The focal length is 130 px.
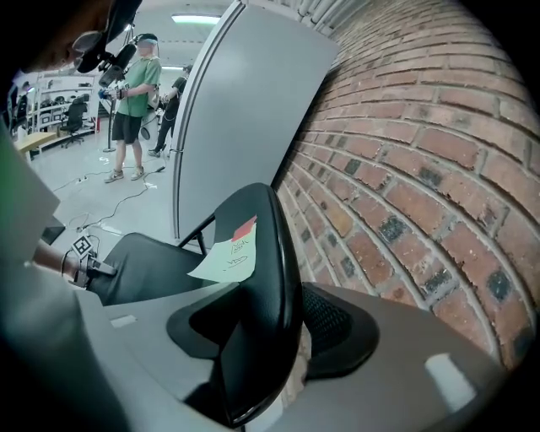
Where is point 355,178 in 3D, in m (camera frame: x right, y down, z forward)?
(0.202, -0.094, 0.261)

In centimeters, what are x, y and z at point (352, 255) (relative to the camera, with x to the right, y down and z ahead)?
(16.4, 7.3, 22.4)

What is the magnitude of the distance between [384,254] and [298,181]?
43.4 cm

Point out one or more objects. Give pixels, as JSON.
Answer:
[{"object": "black padded folding chair", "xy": [143, 261]}, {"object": "green shirt", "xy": [137, 105]}]

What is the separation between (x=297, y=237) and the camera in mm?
431

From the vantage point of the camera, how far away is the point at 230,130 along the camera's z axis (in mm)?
501

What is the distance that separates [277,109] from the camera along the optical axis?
0.468 meters

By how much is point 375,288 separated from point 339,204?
7.92 inches

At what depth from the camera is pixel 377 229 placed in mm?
188

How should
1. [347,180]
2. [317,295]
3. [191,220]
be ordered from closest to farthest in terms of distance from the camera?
[317,295] < [347,180] < [191,220]

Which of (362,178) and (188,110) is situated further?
(188,110)

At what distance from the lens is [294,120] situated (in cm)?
50.3

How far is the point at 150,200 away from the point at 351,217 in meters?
1.810

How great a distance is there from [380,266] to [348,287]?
7.5cm

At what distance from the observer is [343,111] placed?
33.3 cm

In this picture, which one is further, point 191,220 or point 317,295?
point 191,220

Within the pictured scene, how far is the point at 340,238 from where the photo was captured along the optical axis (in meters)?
0.263

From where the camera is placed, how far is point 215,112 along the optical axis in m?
0.442
